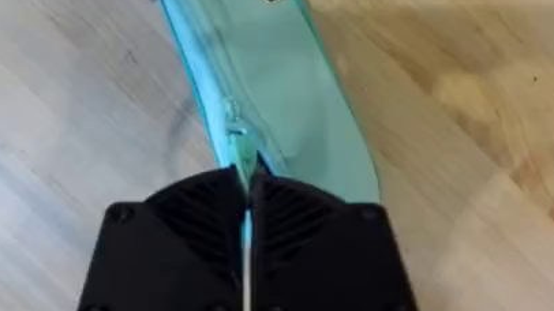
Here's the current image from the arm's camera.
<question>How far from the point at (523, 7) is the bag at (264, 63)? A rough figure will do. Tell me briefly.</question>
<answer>The bag at (264, 63) and the point at (523, 7) are 18 cm apart.</answer>
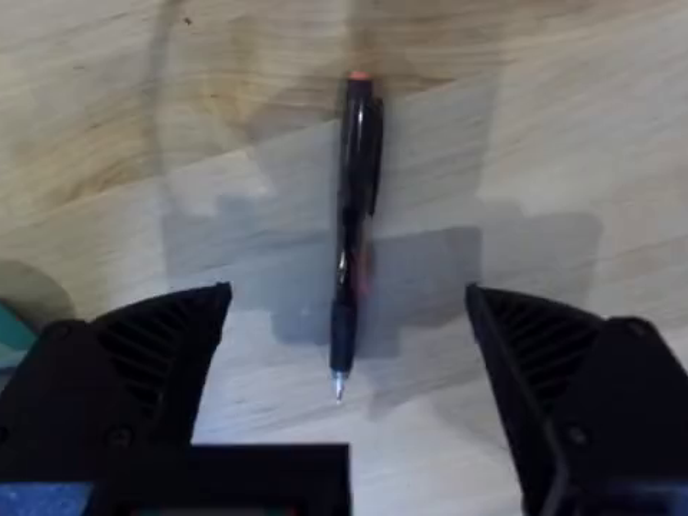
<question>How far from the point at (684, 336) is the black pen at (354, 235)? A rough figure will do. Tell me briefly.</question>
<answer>The black pen at (354, 235) and the point at (684, 336) are 16 cm apart.</answer>
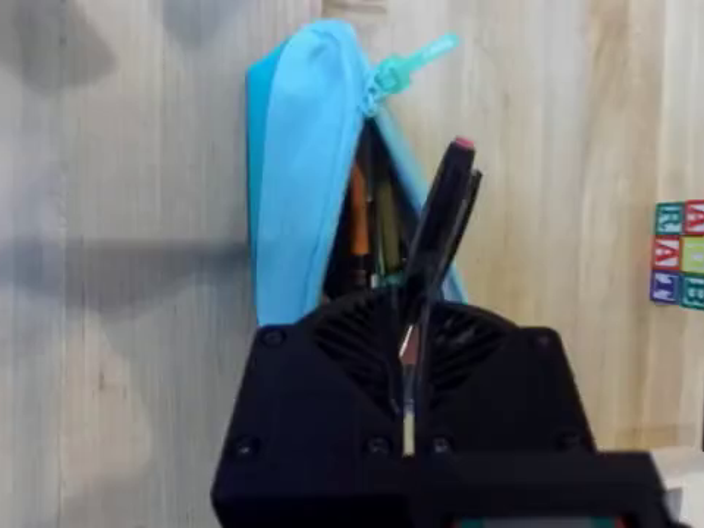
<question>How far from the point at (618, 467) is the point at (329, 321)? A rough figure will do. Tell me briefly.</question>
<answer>The point at (329, 321) and the point at (618, 467) are 9 cm apart.</answer>
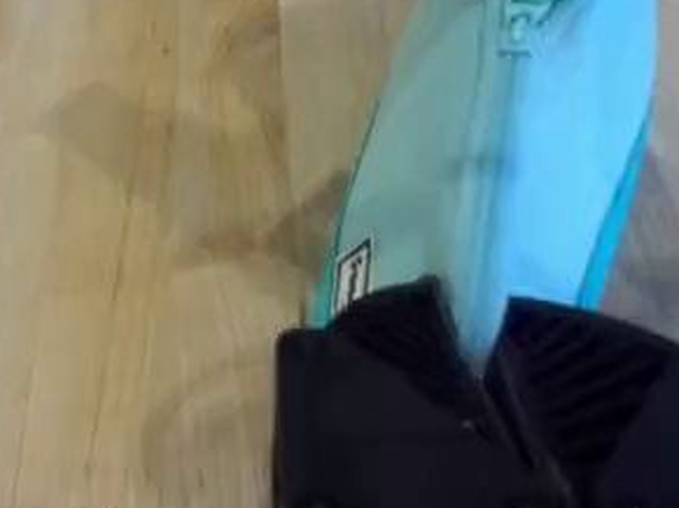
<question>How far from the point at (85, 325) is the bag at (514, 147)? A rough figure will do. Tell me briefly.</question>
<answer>The bag at (514, 147) and the point at (85, 325) are 16 cm apart.</answer>
